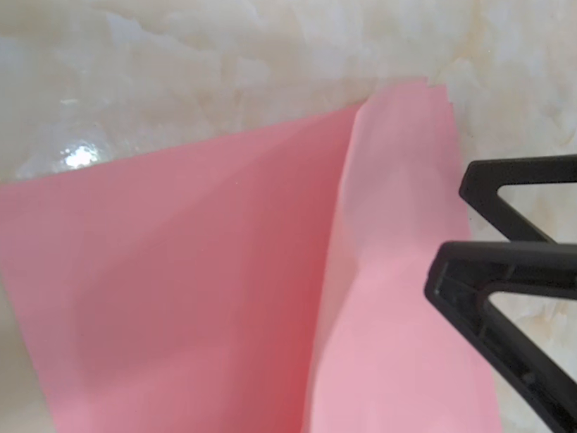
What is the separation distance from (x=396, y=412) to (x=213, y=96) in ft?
0.481

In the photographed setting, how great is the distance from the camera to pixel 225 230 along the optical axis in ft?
0.543

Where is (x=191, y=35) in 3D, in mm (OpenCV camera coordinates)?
(-32, -55, 162)

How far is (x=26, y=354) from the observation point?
13.4cm

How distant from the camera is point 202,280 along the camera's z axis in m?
0.161

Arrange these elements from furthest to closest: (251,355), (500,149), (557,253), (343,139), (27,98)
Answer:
(500,149)
(343,139)
(251,355)
(27,98)
(557,253)

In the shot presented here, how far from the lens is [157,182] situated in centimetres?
15.4

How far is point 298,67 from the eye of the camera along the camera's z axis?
0.183m

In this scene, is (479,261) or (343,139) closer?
(479,261)

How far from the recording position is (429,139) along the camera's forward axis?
0.217m

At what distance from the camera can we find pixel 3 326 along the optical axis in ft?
0.431

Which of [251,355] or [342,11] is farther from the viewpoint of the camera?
[342,11]

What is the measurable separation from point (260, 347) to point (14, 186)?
0.091 metres

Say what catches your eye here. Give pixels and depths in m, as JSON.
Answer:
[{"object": "raised pink sheet", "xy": [189, 328], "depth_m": 0.158}]

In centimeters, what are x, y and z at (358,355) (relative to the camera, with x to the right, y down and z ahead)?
(2.9, 5.5, 19.5)

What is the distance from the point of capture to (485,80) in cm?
23.8

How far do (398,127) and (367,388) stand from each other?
10.6 centimetres
